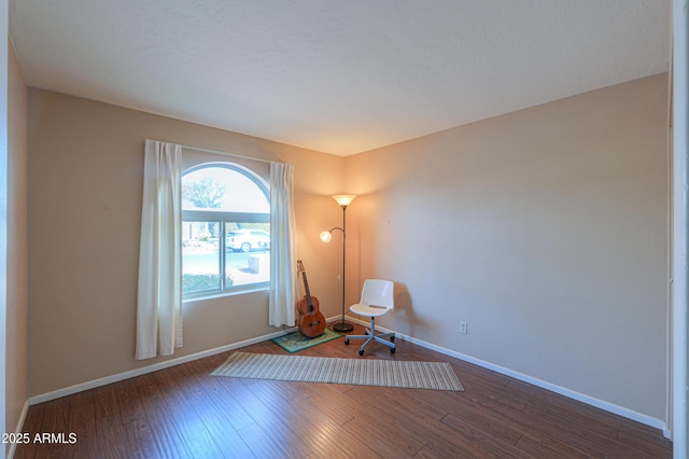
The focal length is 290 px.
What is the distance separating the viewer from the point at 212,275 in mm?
3355

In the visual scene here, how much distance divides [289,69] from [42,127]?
2083 mm

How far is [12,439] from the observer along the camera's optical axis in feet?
5.90

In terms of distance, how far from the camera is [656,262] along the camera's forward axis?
6.91ft

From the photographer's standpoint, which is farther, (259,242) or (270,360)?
(259,242)

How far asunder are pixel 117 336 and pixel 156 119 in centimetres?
212

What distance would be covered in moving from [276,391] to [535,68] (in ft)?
10.8

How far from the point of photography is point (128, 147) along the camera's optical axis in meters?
2.73

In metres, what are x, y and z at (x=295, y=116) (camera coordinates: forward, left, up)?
(2.95, 0.50, 1.15)

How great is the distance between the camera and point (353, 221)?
14.4 feet

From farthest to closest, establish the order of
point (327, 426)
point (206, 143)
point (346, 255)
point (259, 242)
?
point (346, 255)
point (259, 242)
point (206, 143)
point (327, 426)

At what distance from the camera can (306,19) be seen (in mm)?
1604

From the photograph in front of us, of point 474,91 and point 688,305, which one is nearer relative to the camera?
point 688,305

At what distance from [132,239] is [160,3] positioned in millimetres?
2076

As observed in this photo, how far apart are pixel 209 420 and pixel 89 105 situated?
9.30ft

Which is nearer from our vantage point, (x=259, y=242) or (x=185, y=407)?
(x=185, y=407)

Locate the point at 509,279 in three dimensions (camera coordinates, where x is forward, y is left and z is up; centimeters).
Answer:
(282, -162, -49)

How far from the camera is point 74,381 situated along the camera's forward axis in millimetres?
2471

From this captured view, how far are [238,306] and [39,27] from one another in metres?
2.79

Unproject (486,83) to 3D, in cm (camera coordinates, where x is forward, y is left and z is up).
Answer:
(227, -111, 115)

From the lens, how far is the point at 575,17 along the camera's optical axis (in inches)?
62.2

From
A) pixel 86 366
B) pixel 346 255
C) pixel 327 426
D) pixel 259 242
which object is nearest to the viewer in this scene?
pixel 327 426

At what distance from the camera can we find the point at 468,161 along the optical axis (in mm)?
3107
